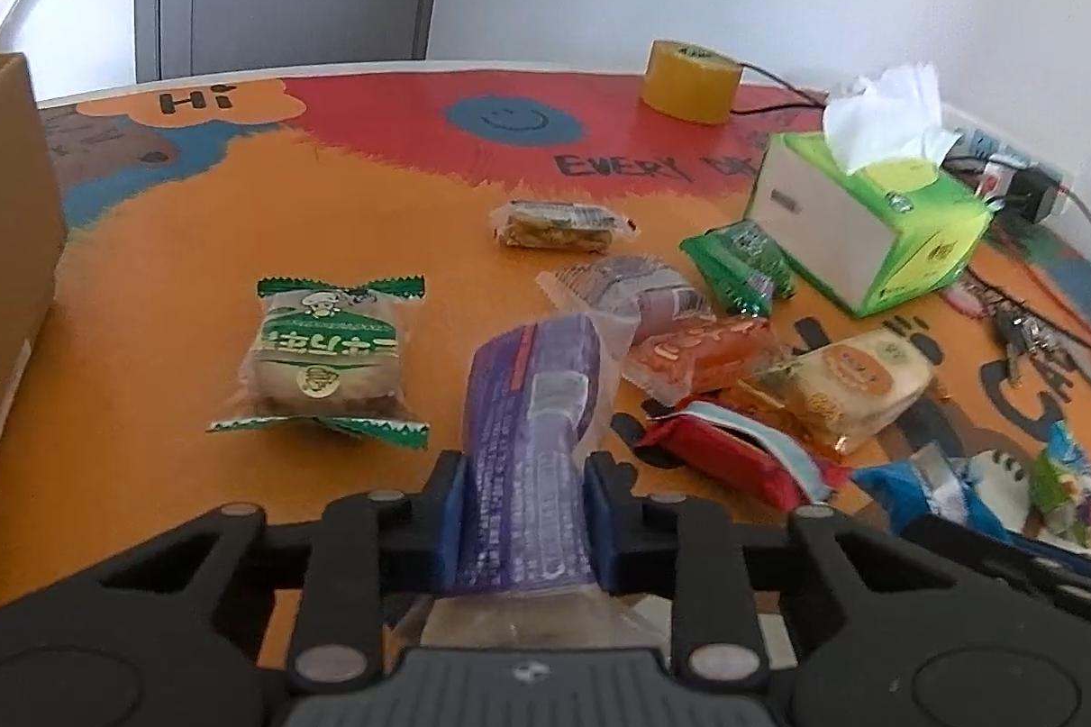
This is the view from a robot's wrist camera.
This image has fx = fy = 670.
Edge to edge, the purple packet near x=532, y=395 spans 25 mm.
Between the cardboard box near x=877, y=237 and the purple packet near x=532, y=395, the one lying at greater depth is the cardboard box.
